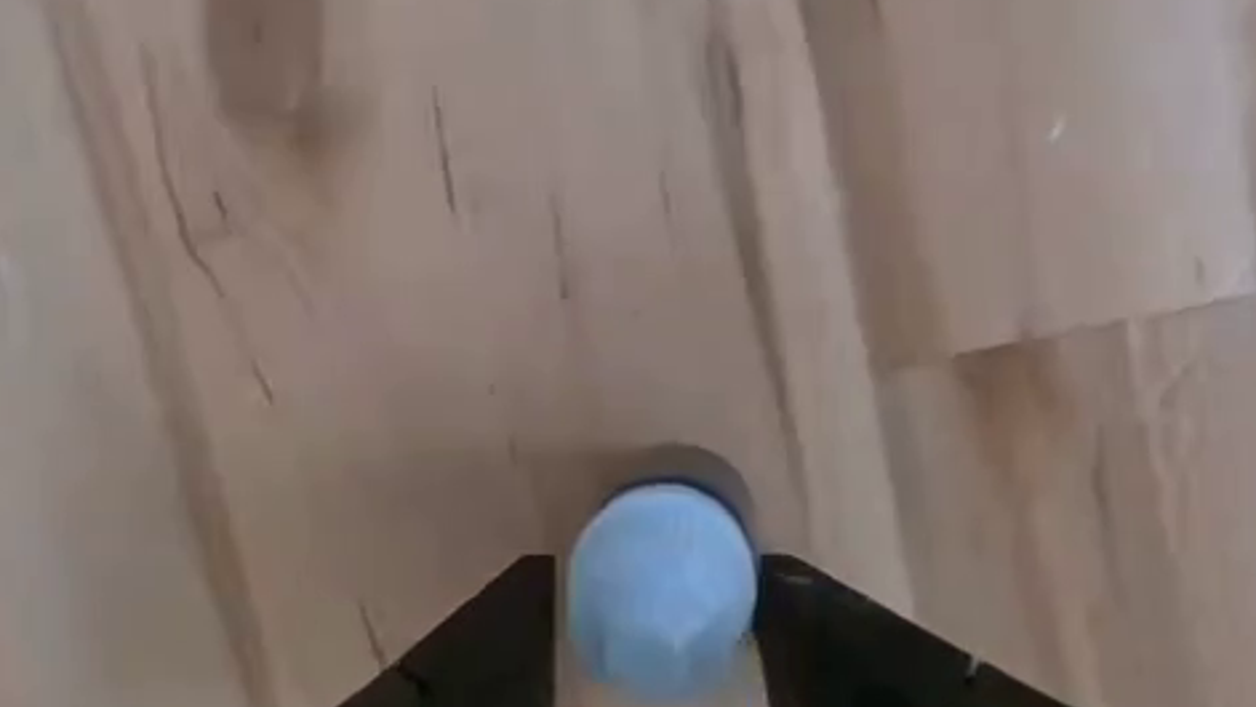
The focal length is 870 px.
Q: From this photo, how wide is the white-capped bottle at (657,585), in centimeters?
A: 2.1 cm
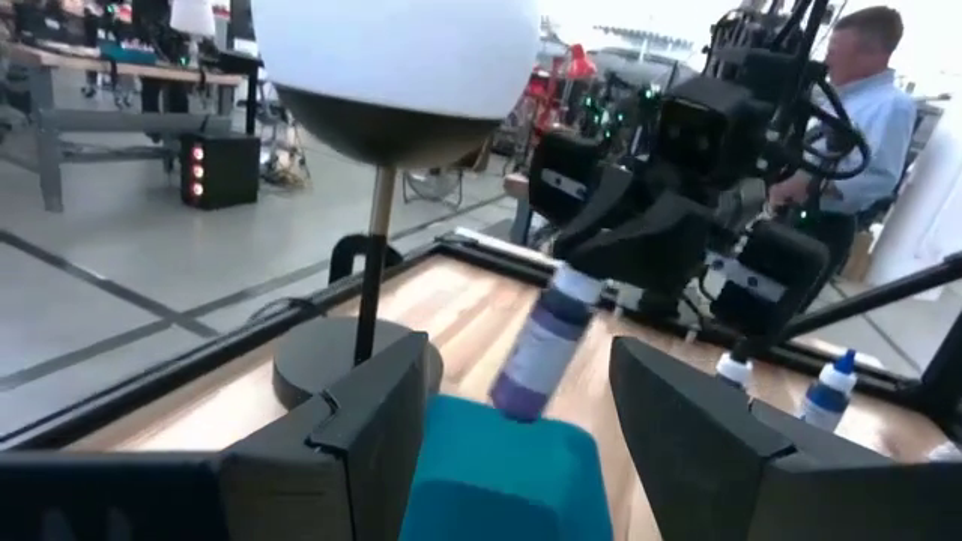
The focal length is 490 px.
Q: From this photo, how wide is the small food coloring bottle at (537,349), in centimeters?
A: 3.2 cm
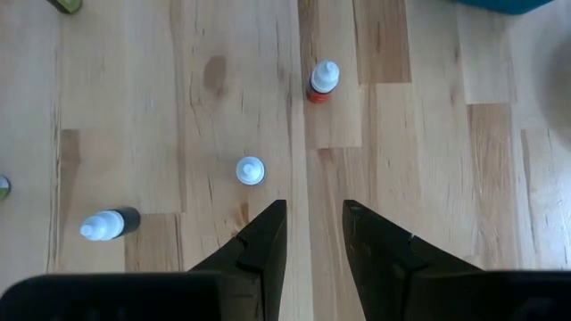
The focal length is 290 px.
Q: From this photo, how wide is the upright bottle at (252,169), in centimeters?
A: 1.8 cm
